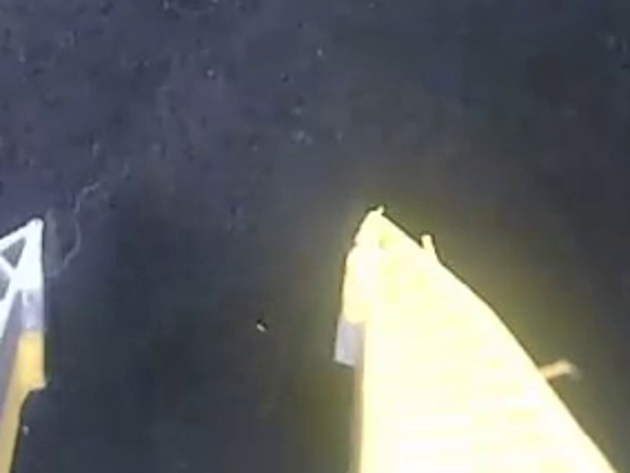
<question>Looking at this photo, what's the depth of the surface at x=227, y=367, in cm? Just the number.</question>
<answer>14.8</answer>
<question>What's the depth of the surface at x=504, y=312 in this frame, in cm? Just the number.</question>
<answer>15.7</answer>
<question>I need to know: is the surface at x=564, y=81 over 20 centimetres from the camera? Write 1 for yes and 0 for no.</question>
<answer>0</answer>
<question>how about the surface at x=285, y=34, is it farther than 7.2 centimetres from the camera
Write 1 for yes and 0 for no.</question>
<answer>1</answer>
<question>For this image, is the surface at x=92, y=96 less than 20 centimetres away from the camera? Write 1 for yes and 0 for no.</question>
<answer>1</answer>
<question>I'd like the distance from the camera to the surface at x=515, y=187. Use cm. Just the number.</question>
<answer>15.6</answer>
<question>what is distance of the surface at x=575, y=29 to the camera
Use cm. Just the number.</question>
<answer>15.6</answer>
